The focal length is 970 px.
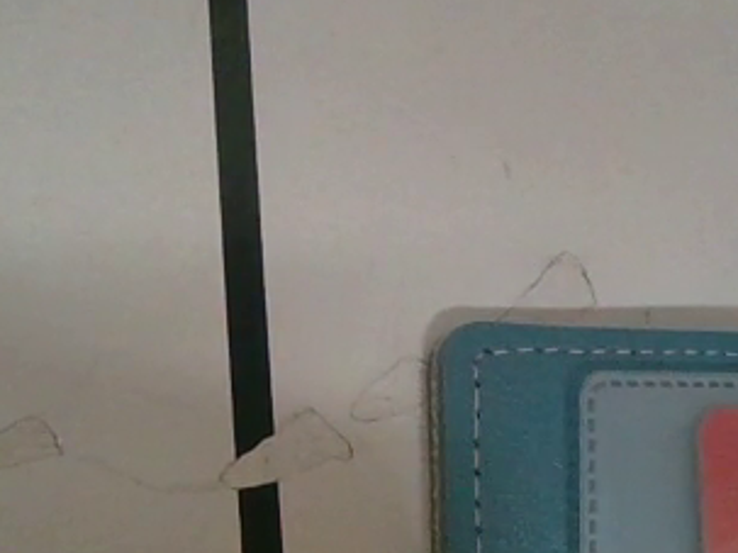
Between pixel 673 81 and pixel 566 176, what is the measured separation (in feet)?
0.07

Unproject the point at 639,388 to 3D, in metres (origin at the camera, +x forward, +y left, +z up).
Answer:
(0.106, -0.030, -0.013)

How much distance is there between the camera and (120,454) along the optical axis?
85mm

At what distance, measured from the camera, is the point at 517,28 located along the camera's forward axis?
4.39 inches

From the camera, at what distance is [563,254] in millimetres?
109

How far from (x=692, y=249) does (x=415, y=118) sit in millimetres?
40

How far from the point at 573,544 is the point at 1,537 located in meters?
0.06

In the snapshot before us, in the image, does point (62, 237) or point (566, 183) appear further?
point (566, 183)

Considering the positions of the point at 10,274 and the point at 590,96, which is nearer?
the point at 10,274

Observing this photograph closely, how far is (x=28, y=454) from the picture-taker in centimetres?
8.2

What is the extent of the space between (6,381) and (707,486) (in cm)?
7.4

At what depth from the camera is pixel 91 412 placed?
0.279 ft

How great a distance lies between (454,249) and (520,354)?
13mm

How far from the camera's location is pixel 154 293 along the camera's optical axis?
0.292 ft

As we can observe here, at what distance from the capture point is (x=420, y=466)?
0.10 m

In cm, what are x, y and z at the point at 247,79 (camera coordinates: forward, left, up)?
(9.6, 1.2, 1.9)

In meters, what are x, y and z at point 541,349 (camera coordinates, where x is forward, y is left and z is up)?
(0.102, -0.019, -0.008)

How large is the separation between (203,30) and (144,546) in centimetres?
4.9

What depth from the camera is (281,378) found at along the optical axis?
0.09 m

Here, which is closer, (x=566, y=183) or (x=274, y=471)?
(x=274, y=471)

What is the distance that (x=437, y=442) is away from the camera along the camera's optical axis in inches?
3.84
